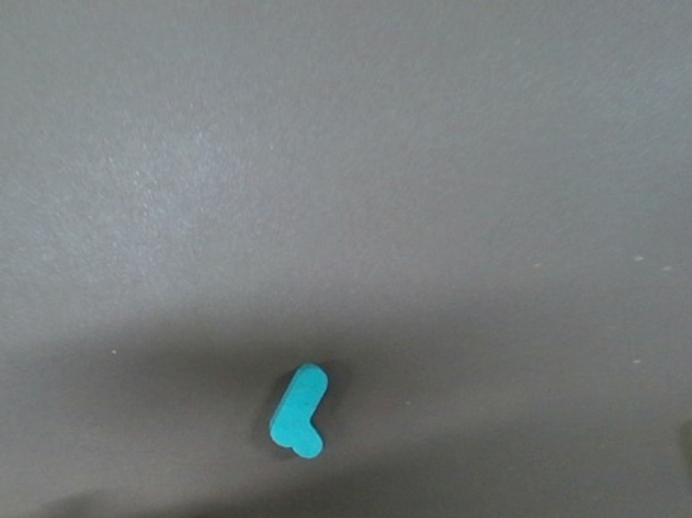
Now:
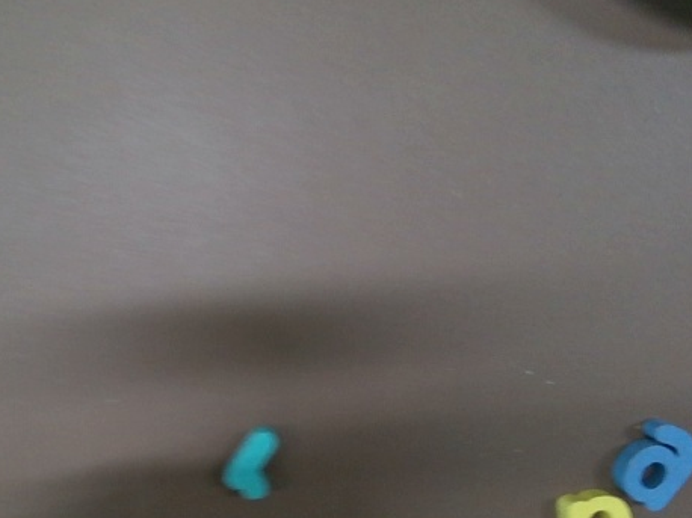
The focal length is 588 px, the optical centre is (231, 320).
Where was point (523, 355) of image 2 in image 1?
[629, 238]
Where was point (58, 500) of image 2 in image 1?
[58, 488]
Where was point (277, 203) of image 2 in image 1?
[295, 76]
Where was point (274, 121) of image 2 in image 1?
out of view
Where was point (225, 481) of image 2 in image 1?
[274, 434]
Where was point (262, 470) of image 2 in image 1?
[313, 421]
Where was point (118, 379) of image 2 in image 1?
[119, 322]
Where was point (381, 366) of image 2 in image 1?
[450, 270]
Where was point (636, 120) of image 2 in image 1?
out of view
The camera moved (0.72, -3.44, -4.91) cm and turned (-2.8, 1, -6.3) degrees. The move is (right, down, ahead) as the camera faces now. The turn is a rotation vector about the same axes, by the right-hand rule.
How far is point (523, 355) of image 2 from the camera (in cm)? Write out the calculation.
Same point in image 1: (629, 238)
Lens distortion: small
With the camera's turn undone = (629, 238) rotated by (2.8, -1, 6.3) degrees = (625, 253)
Disparity in x = 625 - 523 = 102 px
Pixels from centre = 625 - 231 = 394 px
Depth = (focal length × move right - pixels from centre × move ahead) / disparity = (588 × 0.72 - 394 × (-4.91)) / 102 = (423.36 - (-1934.54)) / 102 = 2357.9 / 102 = 23.1 cm
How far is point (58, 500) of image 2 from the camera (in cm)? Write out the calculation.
Same point in image 1: (58, 488)
Lens distortion: small
With the camera's turn undone = (58, 488) rotated by (2.8, -1, 6.3) degrees = (33, 438)
Disparity in y = 438 - 500 = -62 px
Pixels from centre = 438 - 320 = 118 px
Depth = (focal length × move down - pixels from centre × move ahead) / disparity = (588 × (-3.44) - 118 × (-4.91)) / (-62) = (-2022.72 - (-579.38)) / (-62) = -1443.34 / (-62) = 23.3 cm
